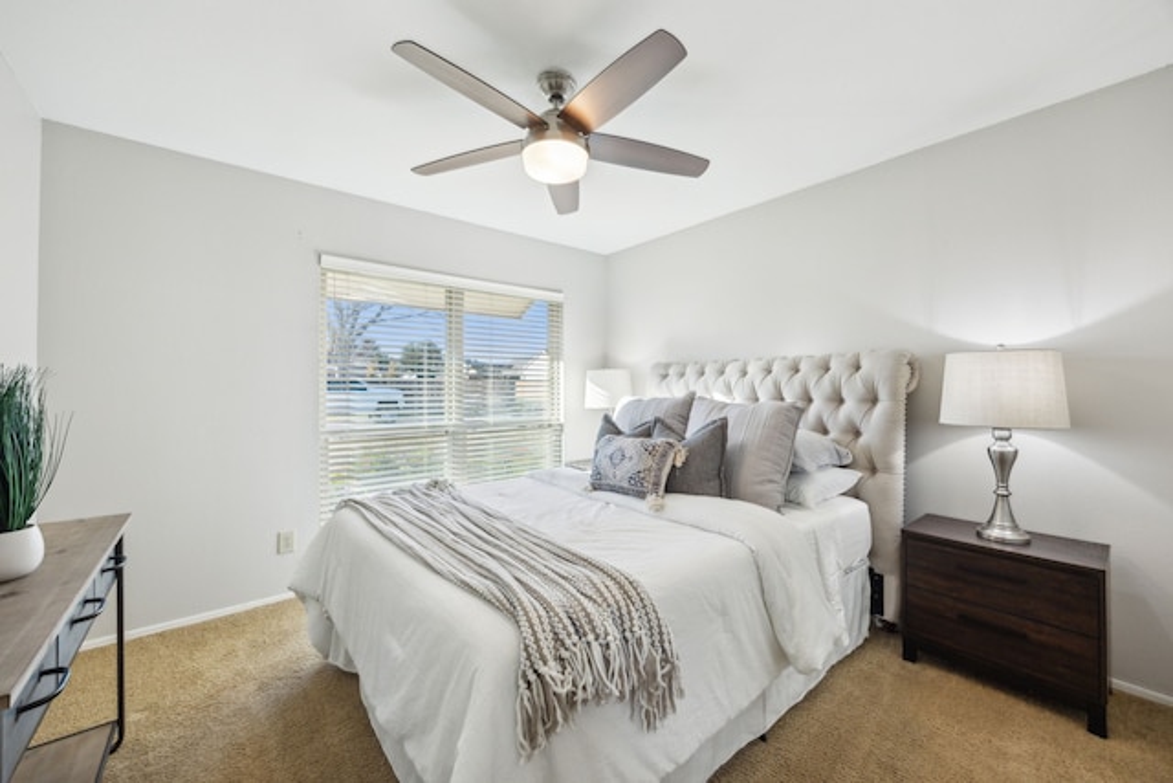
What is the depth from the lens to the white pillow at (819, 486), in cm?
232.6
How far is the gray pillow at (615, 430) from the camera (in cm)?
263.1
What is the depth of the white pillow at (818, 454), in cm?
243.0
